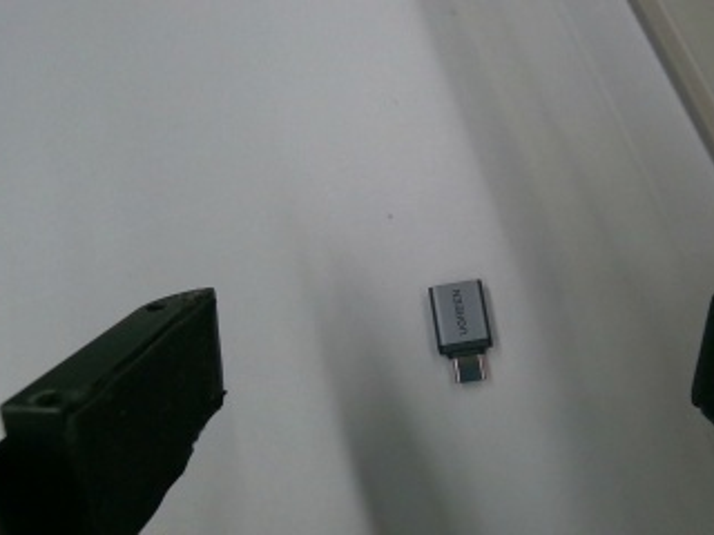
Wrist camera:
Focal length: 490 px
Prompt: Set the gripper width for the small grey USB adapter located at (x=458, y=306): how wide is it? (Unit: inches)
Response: 0.5 in.

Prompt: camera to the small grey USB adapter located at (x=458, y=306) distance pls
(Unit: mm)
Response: 130 mm.

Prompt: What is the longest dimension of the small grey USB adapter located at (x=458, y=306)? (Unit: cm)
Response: 2.6 cm.

